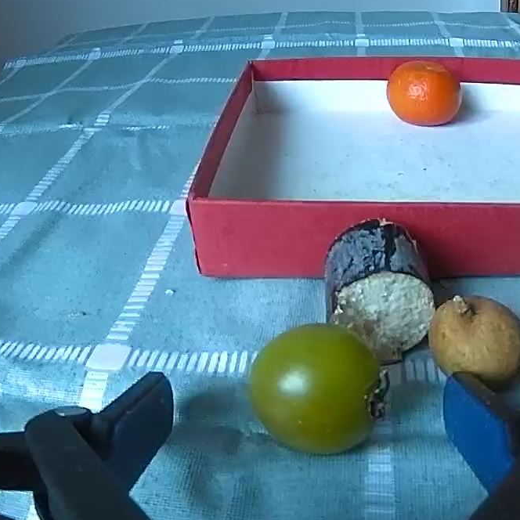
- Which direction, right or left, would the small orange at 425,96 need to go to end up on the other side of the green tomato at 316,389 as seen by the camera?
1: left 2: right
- 1
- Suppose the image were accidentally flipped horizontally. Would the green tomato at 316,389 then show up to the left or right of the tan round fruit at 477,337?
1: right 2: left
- 1
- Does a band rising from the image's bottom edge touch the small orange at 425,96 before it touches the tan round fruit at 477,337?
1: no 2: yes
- 1
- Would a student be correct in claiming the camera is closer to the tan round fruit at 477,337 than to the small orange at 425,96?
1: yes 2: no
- 1
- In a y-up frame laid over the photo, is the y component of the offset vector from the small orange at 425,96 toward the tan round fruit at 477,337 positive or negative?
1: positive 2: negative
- 2
